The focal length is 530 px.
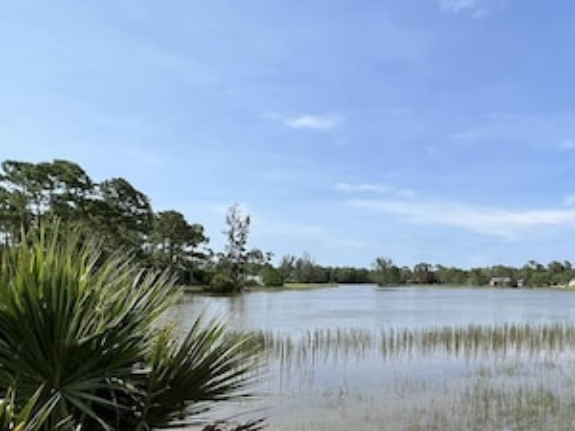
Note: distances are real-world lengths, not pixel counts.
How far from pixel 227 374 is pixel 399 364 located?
37.0ft

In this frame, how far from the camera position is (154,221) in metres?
59.2

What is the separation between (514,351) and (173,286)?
48.1ft

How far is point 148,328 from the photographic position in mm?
3472

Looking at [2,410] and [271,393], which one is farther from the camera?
[271,393]

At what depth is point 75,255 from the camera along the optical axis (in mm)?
3560

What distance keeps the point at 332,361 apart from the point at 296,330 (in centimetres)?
653

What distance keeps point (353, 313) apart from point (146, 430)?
29104mm

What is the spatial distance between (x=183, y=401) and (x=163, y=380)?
17 cm

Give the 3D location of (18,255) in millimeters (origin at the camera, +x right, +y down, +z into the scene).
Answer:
(-1403, 264, 3280)

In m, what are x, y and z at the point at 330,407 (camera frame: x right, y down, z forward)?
(0.84, 3.64, 9.67)

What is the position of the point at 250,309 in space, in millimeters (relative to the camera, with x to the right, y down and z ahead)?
(-2049, 6148, 34217)

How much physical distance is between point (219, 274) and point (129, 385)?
180ft

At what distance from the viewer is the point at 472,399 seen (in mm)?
9748

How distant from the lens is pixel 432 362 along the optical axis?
14.1m

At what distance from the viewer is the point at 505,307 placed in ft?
123

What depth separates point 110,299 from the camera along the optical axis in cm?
333

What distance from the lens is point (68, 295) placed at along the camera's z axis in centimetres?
315

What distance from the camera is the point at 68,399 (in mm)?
3046
